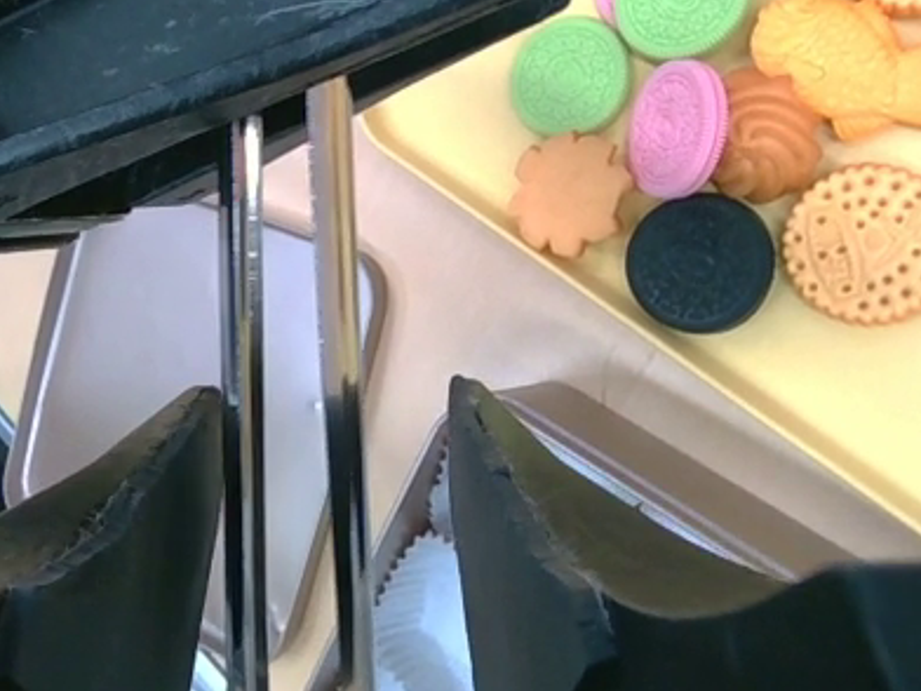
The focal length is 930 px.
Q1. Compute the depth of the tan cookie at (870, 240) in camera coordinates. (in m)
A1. Close to 0.275 meters.

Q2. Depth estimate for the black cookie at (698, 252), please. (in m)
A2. The camera is 0.300 meters from the black cookie at (698, 252).

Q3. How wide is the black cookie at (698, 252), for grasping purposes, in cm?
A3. Probably around 4.6 centimeters.

